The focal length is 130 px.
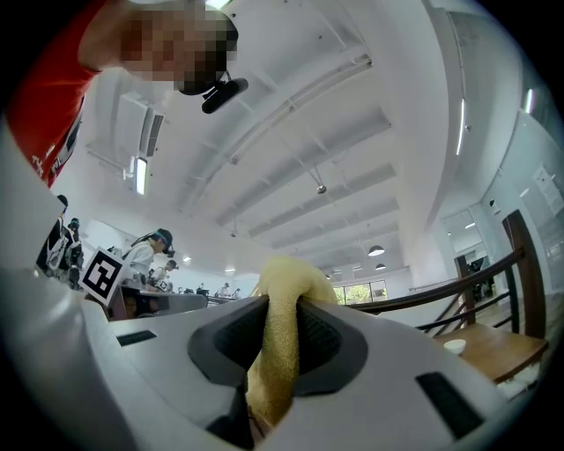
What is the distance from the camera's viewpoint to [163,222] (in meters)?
3.569

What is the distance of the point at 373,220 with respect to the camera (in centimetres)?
427.2

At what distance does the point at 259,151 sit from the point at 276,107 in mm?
974

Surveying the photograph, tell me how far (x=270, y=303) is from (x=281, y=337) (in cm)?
3.0

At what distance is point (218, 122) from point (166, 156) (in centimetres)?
148.6

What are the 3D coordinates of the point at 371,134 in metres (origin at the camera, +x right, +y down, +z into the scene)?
(1.721, -1.810, 1.913)

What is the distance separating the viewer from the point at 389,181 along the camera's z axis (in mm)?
2959

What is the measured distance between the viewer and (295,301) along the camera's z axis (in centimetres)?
9.9

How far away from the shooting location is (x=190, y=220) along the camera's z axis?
415.9 cm

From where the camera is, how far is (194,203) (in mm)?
3463

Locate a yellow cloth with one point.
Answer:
[279, 352]

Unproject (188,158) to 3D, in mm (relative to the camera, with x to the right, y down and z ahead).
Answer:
(-2023, -1529, 2336)

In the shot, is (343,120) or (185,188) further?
(185,188)

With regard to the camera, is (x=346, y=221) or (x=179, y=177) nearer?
(x=179, y=177)

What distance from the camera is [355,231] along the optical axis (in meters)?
4.933

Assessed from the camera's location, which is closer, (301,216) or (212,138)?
(212,138)

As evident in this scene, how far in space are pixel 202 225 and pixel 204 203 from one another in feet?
3.669

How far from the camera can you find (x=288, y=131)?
84.65 inches
